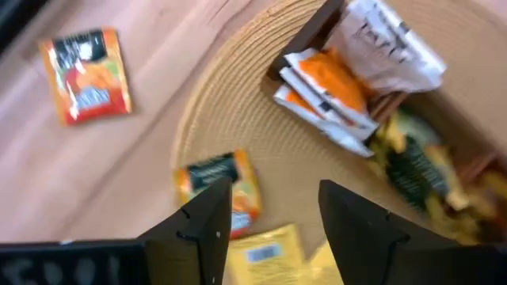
### What left-right shift would put the TCP in line with the orange tea sachet near (x=81, y=56)? In cm, please.
16.1 cm left

### if the hand moves 9 cm straight ahead, does it still fall short of the orange tea sachet near (x=81, y=56)
Write 1 for yes and 0 for no.
1

